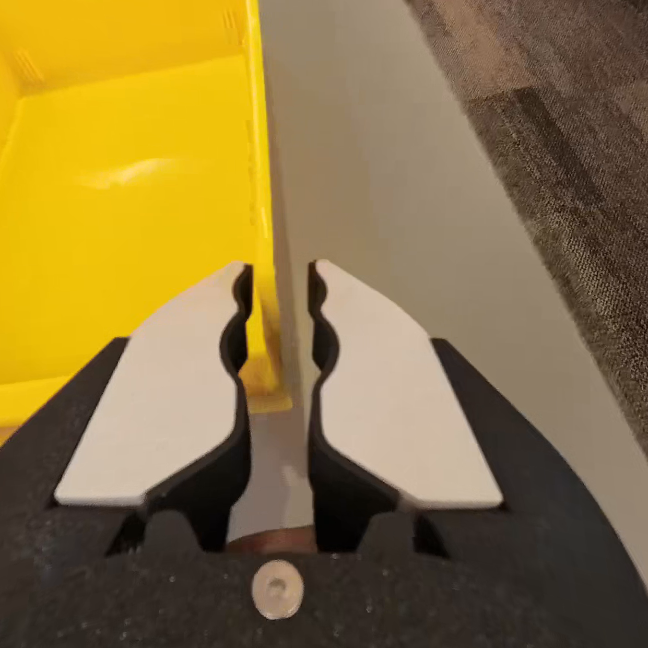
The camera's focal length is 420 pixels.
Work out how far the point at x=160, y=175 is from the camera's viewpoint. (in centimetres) 24.8
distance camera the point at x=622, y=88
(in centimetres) 117.1
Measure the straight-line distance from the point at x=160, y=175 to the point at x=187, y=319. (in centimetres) 19.1
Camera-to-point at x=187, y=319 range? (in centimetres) 9.6
